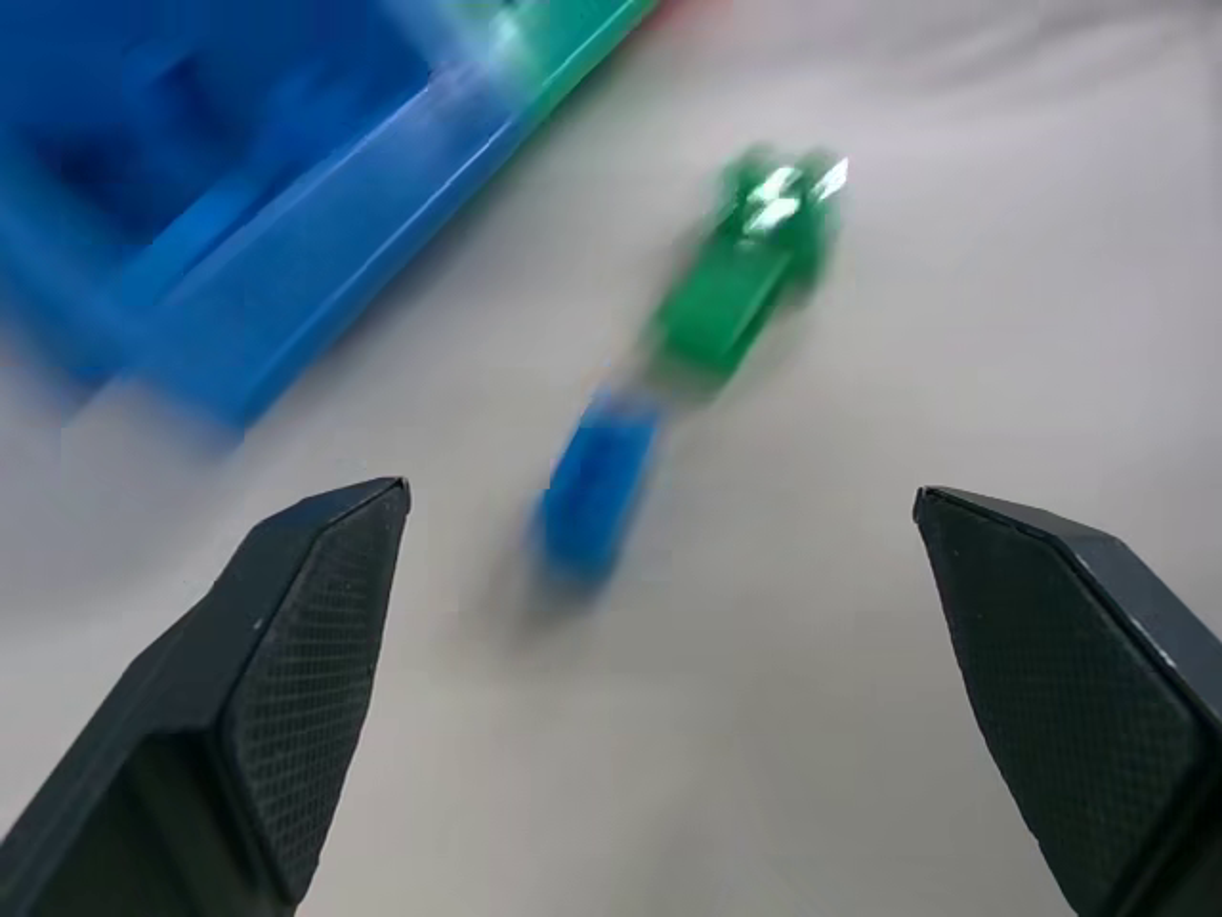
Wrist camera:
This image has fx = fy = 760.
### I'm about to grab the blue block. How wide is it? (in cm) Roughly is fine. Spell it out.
two centimetres

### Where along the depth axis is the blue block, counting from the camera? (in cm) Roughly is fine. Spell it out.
fifteen centimetres

